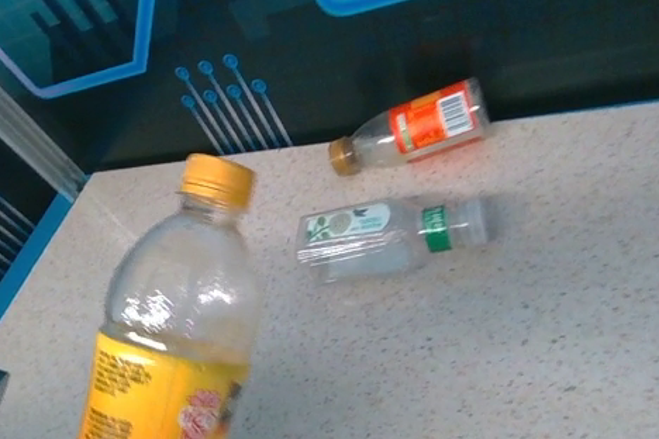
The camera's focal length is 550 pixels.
**If someone wrote a plus sign in front of their answer for the length of the orange cap at column 218, row 179 minus the length of the bottle at column 448, row 118, did they err?**
yes

**Is the orange cap at column 218, row 179's pixel x-coordinate greater than half the image width?**
no

**Suppose the orange cap at column 218, row 179 and the bottle at column 448, row 118 were shifted, keeping their distances from the camera, so it looked straight through both. Which would be in front, the bottle at column 448, row 118 or the orange cap at column 218, row 179?**
the orange cap

**Sliding the bottle at column 448, row 118 away from the orange cap at column 218, row 179? Push it right or left, as the camera sees it?**
right

**If the camera focused exactly on the bottle at column 448, row 118, would the orange cap at column 218, row 179 be blurred because it lies in front of the focus or behind the focus?**
in front of the focus

**Should a claim that the orange cap at column 218, row 179 takes up more space than the bottle at column 448, row 118 be corrected?**
yes

